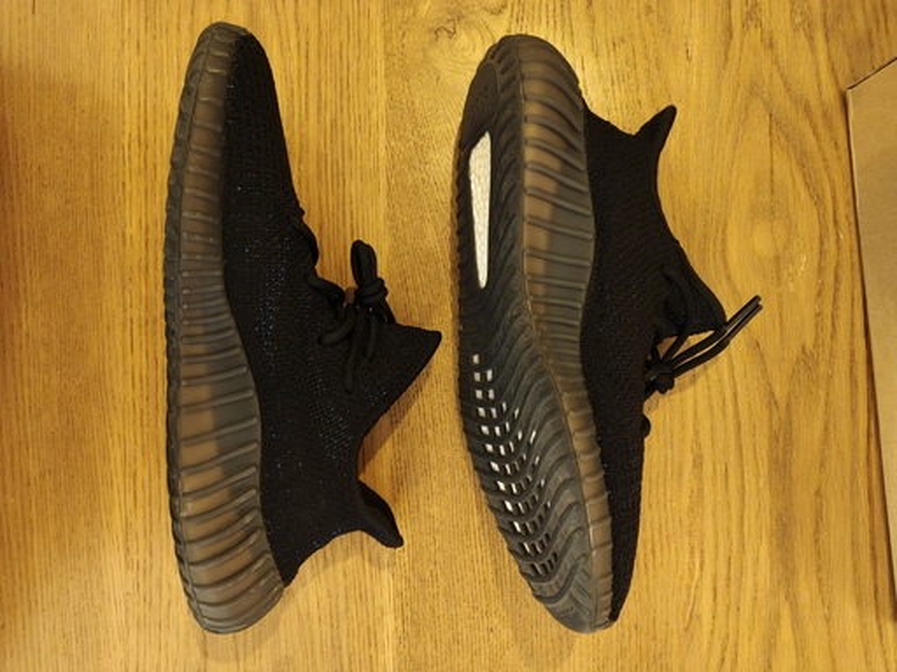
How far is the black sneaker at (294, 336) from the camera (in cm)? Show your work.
Edge pixels: (230, 22), (245, 628)
True span parallel to the image plane ≈ 31.0 cm
Apparent span = √((245 - 230)² + (628 - 22)²) = 606 px
Focal length ≈ 620 px
Depth = focal length × true span / apparent span = 620 × 31.0 / 606 = 31.7 cm
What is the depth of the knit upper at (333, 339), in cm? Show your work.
Edge pixels: (250, 34), (330, 540)
True span parallel to the image plane ≈ 26.5 cm
Apparent span = √((330 - 250)² + (540 - 34)²) = 512 px
Depth = focal length × true span / apparent span = 620 × 26.5 / 512 = 32.1 cm
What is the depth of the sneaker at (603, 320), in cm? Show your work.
Edge pixels: (557, 49), (569, 629)
True span parallel to the image plane ≈ 29.7 cm
Apparent span = √((569 - 557)² + (629 - 49)²) = 580 px
Depth = focal length × true span / apparent span = 620 × 29.7 / 580 = 31.7 cm
